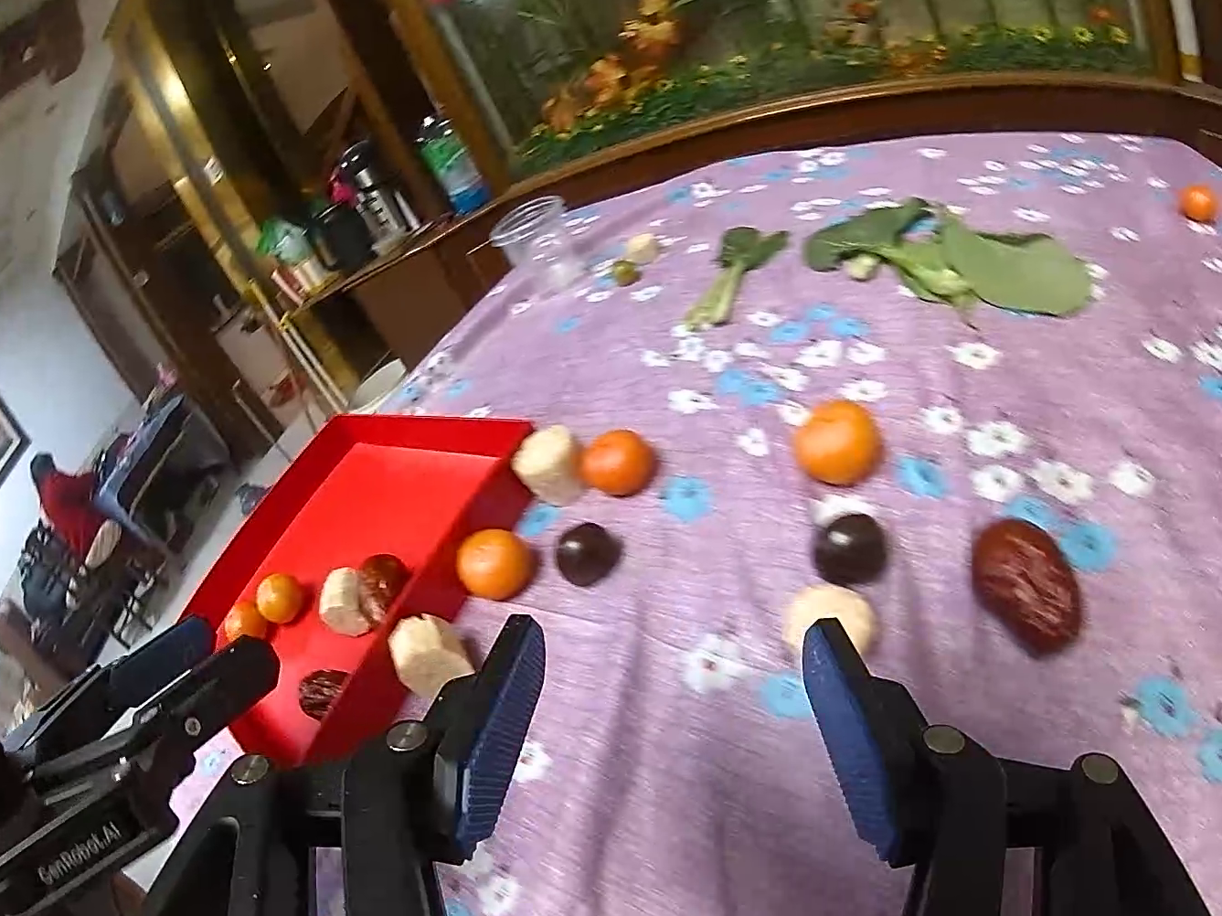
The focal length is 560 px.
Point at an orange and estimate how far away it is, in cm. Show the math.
Location: (839, 446)
Edge pixels: (812, 477), (867, 410)
Size in pixels = sqrt((867 - 812)**2 + (477 - 410)**2) = 87 px
Physical size ~ 3.6 cm
Distance = focal length * physical size / size in pixels = 560 * 3.6 / 87 = 23.2 cm
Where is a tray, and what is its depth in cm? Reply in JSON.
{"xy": [402, 487], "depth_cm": 35.6}
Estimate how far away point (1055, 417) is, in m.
0.21
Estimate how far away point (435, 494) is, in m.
0.34
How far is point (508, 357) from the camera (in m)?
0.46
